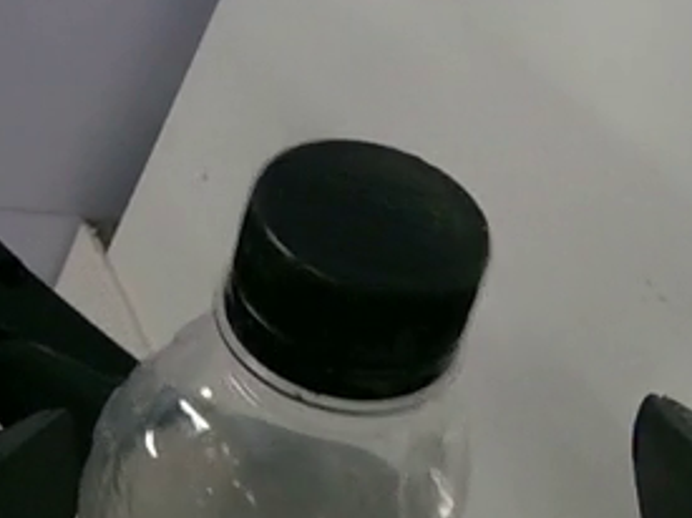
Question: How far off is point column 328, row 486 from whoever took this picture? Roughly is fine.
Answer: It's roughly 12 centimetres from the lens.

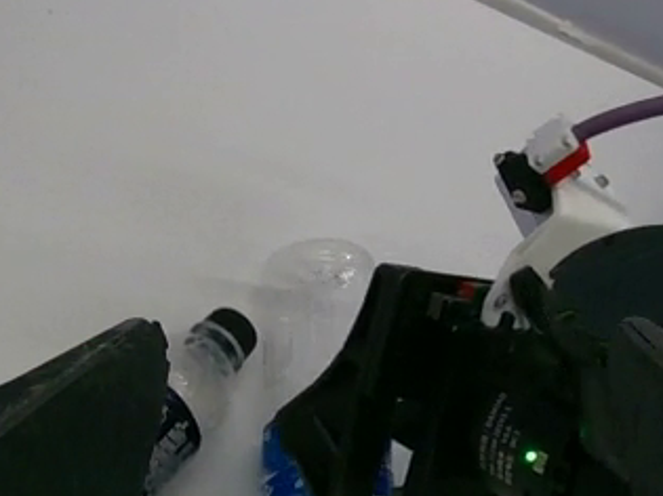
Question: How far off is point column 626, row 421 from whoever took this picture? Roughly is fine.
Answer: It's roughly 14 centimetres from the lens.

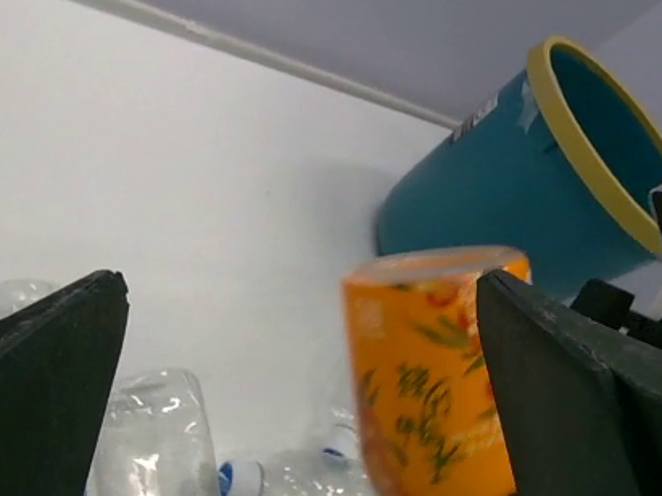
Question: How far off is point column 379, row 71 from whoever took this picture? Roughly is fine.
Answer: It's roughly 88 centimetres from the lens.

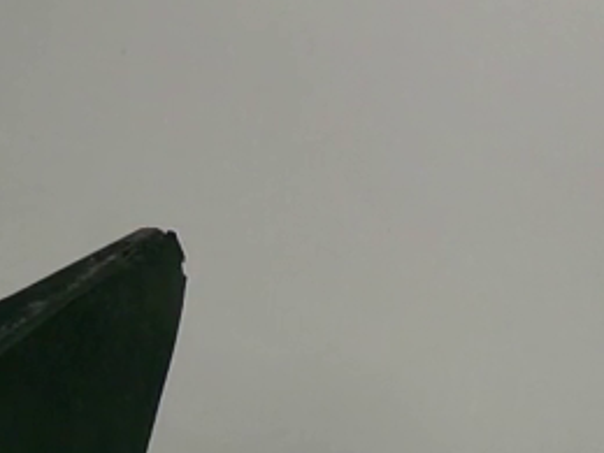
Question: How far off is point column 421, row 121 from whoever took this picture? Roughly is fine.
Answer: It's roughly 57 centimetres from the lens.

